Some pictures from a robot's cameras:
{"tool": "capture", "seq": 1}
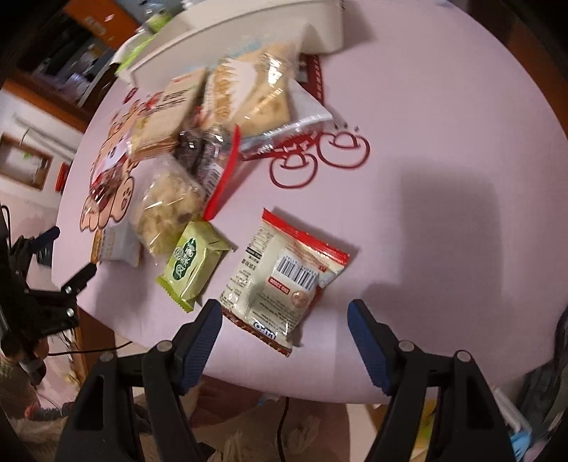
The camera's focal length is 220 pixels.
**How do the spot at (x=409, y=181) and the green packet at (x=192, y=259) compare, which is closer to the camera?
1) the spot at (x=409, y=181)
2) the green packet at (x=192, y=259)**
1

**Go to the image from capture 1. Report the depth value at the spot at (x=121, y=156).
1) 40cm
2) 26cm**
2

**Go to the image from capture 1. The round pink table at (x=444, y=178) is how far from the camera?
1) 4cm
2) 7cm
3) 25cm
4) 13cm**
4

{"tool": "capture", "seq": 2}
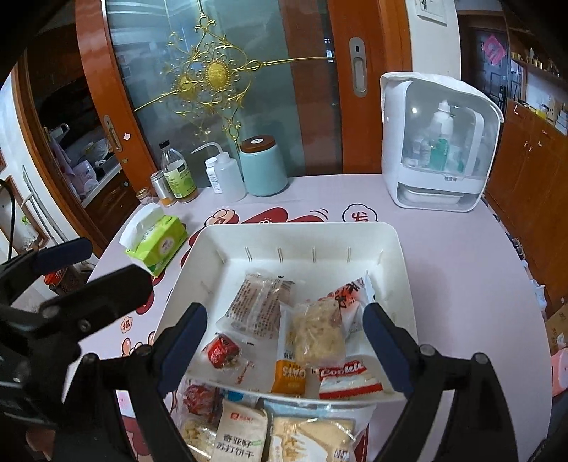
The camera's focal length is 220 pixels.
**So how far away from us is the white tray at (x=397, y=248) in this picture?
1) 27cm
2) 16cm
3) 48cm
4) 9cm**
1

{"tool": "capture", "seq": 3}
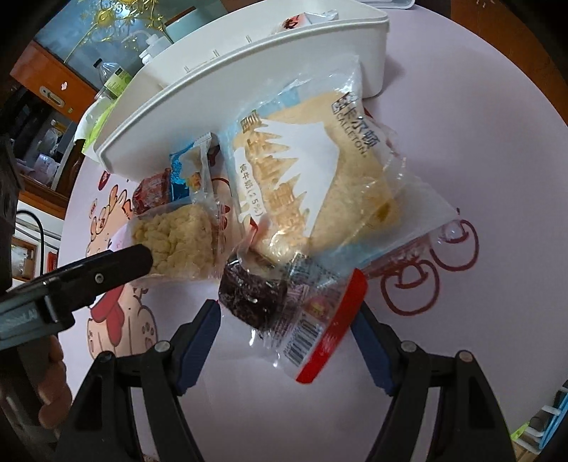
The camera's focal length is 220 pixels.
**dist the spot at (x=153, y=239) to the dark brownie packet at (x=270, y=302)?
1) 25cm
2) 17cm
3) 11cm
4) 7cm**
3

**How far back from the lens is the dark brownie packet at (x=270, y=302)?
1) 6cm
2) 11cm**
2

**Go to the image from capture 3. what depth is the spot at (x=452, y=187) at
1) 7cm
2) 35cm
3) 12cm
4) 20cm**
3

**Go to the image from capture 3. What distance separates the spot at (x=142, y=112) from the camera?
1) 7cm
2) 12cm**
2

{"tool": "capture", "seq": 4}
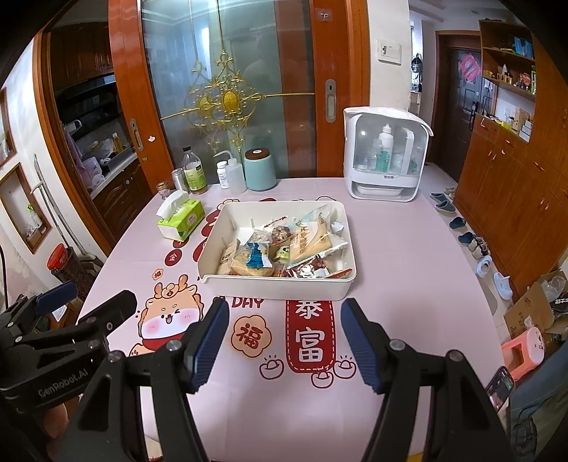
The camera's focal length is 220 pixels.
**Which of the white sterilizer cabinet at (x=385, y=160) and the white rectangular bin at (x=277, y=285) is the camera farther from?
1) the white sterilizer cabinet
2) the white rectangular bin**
1

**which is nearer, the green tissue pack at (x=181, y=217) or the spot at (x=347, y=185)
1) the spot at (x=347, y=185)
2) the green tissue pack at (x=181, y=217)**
2

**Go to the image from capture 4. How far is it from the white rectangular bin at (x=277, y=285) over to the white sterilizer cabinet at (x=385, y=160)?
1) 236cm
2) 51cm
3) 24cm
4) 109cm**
2

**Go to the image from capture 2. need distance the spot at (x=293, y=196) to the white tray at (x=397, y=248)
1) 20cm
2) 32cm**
2

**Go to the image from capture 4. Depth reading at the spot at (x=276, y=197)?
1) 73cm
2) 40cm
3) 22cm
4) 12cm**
1

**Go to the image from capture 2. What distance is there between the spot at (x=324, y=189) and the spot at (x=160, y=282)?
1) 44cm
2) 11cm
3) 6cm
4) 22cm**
1

